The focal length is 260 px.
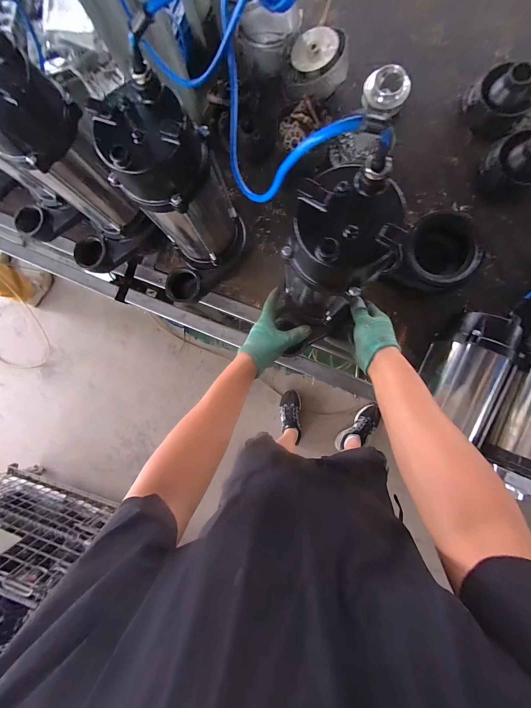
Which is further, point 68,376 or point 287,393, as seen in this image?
point 68,376

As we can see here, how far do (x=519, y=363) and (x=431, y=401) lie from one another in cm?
24.9

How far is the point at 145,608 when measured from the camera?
0.198 metres

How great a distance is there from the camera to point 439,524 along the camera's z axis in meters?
0.307

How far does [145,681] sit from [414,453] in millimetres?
342

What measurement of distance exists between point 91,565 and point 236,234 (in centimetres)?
53.9

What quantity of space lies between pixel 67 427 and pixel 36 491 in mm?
472

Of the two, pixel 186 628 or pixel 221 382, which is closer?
pixel 186 628

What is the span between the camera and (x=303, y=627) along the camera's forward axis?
17.0cm

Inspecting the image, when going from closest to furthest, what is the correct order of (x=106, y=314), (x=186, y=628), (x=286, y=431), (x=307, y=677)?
(x=307, y=677) → (x=186, y=628) → (x=286, y=431) → (x=106, y=314)

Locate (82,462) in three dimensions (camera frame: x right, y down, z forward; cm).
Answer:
(-114.1, 67.4, 160.1)

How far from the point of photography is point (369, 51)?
0.611m

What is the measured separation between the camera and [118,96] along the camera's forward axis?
0.288 m

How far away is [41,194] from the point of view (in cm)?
56.0

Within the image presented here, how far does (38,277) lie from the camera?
5.104 feet

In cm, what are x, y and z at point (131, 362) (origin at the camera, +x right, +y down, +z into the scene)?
(-81.1, 5.1, 154.8)

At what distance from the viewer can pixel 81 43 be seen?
0.655 meters

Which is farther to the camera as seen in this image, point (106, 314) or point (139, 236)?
point (106, 314)

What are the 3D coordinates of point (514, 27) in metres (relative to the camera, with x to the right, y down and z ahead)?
(0.568, -0.745, 0.581)

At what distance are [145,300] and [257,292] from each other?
278mm

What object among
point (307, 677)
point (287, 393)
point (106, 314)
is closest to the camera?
point (307, 677)

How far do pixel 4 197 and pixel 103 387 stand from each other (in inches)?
45.36

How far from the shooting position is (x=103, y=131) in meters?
0.292
